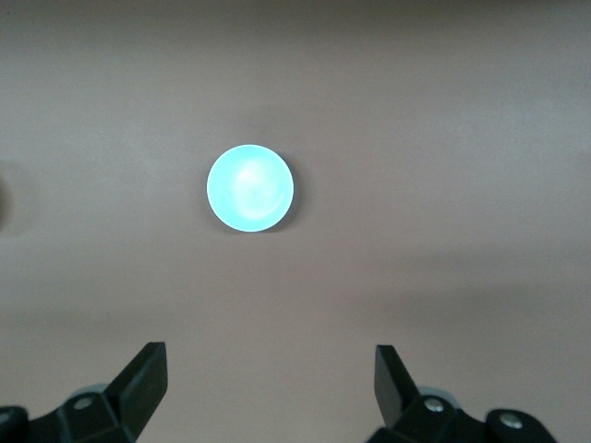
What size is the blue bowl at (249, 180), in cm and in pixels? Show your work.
Actual size ≈ 12.5 cm
Edges: (250, 145), (250, 231)
Size in the image = 231 − 145 = 86 px
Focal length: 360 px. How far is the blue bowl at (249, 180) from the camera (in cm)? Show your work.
Distance from the camera = focal length × actual size / size in the image = 360 × 12.5 / 86 = 52.3 cm
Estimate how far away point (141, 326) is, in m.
0.564
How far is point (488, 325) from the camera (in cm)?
55.1
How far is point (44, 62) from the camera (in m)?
0.529
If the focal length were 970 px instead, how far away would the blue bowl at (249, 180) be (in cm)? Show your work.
Distance from the camera = focal length × actual size / size in the image = 970 × 12.5 / 86 = 141.0 cm
